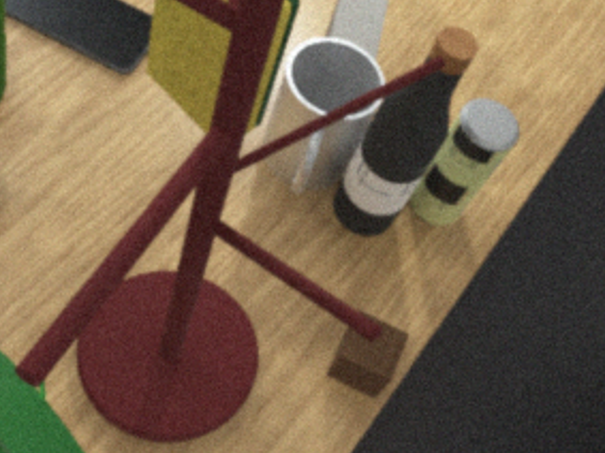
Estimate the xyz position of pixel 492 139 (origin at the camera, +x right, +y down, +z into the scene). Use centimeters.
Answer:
(15.5, -7.0, 70.3)

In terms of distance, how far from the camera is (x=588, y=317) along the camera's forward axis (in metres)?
1.88

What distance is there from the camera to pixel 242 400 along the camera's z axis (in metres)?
0.67

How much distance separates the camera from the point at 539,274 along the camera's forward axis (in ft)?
6.26

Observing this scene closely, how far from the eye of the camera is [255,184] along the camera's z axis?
78.9 cm

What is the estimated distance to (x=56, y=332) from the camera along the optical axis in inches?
13.18

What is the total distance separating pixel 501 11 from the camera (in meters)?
0.98

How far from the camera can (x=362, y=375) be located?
686 mm

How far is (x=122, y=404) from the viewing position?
2.123ft

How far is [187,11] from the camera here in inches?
18.49
